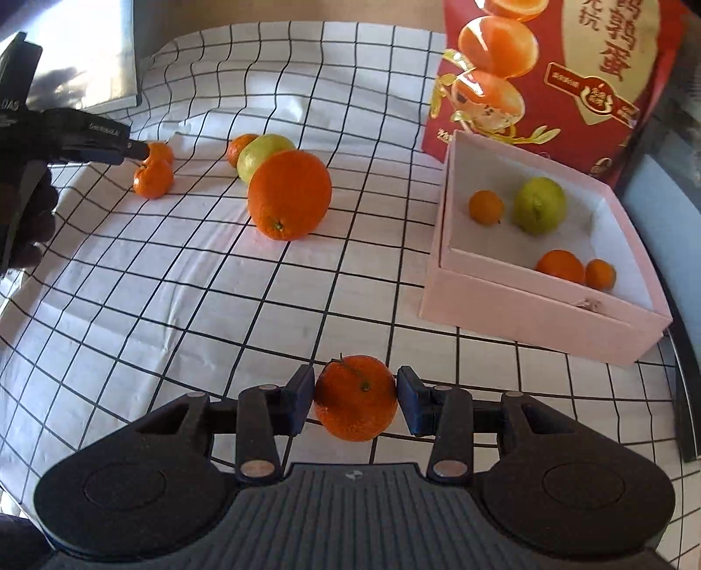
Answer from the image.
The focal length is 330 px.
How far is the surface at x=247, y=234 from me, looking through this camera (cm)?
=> 27.6 cm
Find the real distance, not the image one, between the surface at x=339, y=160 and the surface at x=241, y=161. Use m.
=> 0.127 m
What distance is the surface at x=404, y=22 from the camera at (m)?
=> 0.303 m
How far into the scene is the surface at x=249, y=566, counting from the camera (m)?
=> 0.033 m
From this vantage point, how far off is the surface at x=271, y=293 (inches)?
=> 9.3 in
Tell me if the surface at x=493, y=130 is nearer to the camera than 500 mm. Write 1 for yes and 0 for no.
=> 1
